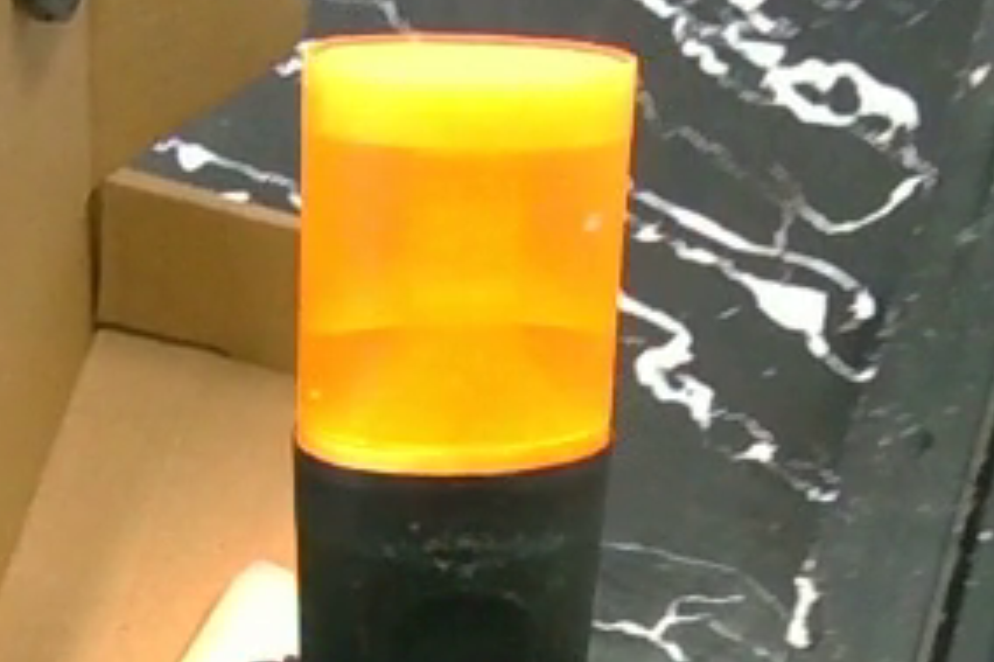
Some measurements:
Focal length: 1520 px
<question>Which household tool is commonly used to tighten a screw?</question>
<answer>A screwdriver</answer>
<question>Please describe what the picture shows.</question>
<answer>The picture shows an upright cylindrical object with a bright orange translucent upper part and a black lower part, with brown cardboard on the left and a black surface with white veins behind it.</answer>
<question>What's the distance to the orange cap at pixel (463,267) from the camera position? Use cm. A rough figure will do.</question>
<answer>About 12 cm from the camera.</answer>
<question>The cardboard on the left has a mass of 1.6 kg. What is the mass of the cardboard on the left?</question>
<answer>The mass of the cardboard is 1.6 kg.</answer>
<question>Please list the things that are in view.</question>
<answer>Orange-and-black cylindrical object, cardboard, marbled surface</answer>
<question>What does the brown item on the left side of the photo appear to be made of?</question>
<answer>It appears to be made of cardboard.</answer>
